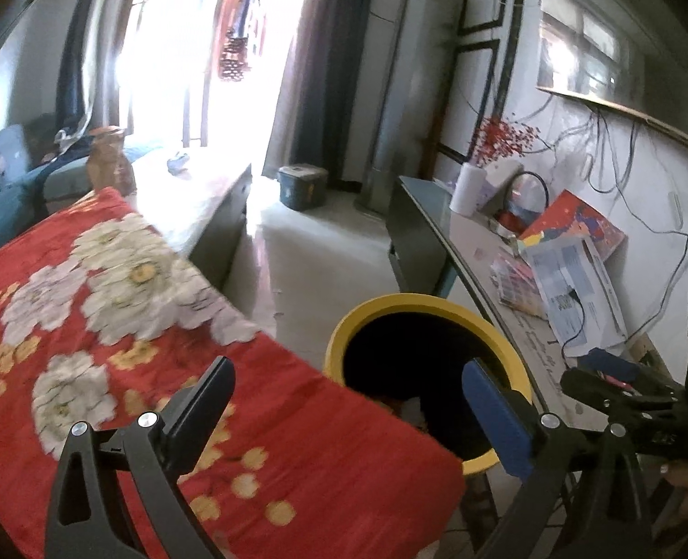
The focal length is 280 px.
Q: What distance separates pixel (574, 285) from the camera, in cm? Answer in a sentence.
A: Pixel (574, 285) appears at a camera distance of 53.6 cm.
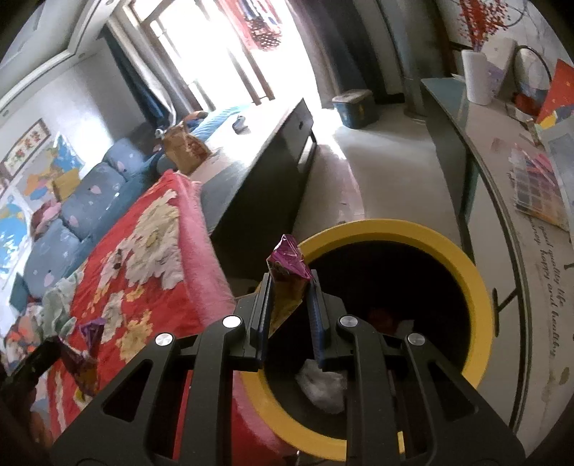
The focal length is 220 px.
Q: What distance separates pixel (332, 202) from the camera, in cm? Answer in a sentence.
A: Pixel (332, 202) appears at a camera distance of 110.6 cm.
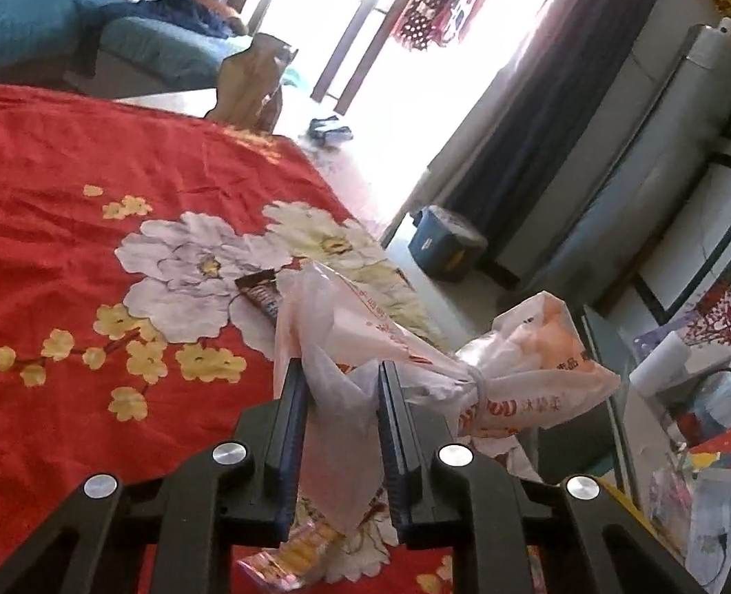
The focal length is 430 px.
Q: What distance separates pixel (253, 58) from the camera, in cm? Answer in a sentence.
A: Pixel (253, 58) appears at a camera distance of 82.4 cm.
